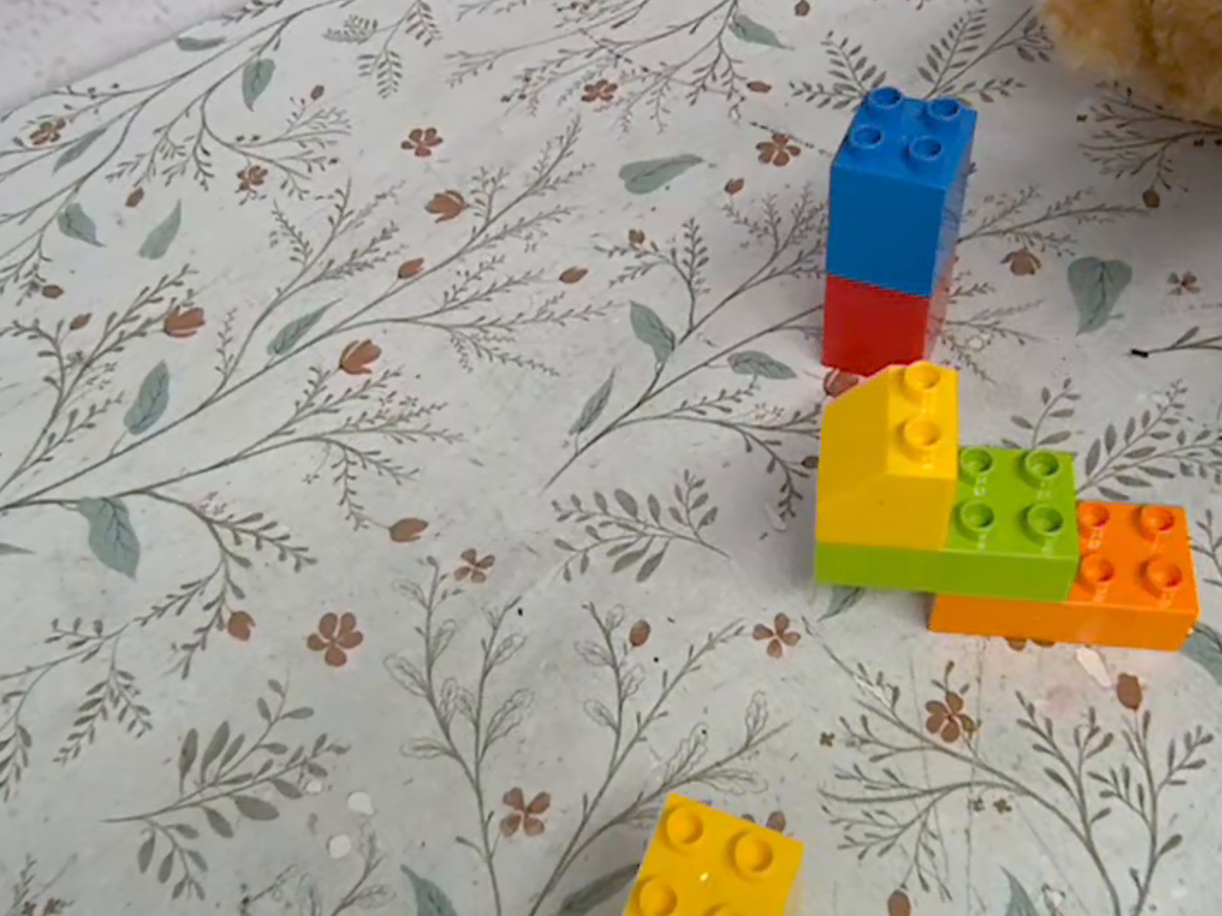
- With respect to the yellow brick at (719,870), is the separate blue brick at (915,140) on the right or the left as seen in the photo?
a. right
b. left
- a
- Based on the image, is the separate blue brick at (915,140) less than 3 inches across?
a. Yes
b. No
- a
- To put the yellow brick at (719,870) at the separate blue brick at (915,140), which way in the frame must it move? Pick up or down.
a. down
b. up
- b
